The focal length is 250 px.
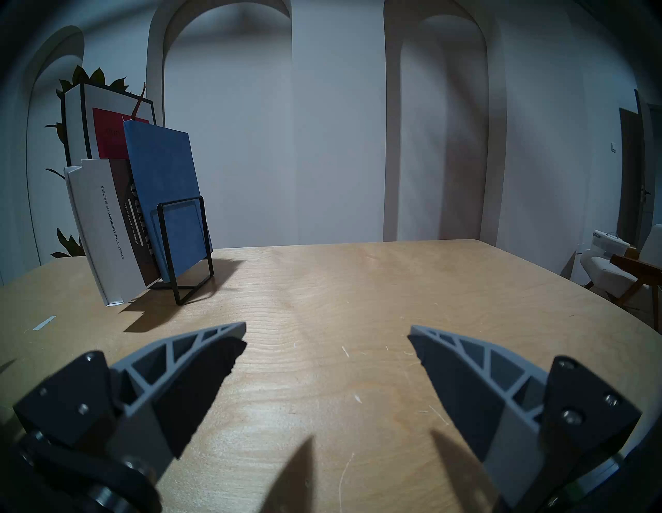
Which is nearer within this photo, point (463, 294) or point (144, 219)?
point (144, 219)

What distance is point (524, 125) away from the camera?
1.38m

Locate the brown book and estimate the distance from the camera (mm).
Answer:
(107, 222), 271 mm

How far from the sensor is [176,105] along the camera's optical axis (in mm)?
1342

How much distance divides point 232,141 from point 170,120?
0.41 meters

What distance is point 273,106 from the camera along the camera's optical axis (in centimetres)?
140.2

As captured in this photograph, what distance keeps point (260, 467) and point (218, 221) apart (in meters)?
1.61

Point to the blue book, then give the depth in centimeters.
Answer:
[167, 186], 36.1 centimeters

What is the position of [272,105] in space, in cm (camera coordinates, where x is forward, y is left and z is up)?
(140.0, 32.3, 88.1)

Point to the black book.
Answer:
(76,121)

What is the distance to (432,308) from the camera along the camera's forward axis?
0.32m

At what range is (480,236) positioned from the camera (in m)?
1.75

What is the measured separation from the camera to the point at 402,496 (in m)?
0.12

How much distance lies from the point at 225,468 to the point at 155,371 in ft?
0.37

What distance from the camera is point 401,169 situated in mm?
1588

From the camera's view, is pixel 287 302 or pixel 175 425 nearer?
pixel 175 425

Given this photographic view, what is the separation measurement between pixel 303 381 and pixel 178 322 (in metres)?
0.19

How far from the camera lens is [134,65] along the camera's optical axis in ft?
3.53

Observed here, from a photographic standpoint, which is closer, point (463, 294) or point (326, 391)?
point (326, 391)

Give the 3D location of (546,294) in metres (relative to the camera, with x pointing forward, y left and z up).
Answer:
(0.337, -0.332, -0.058)
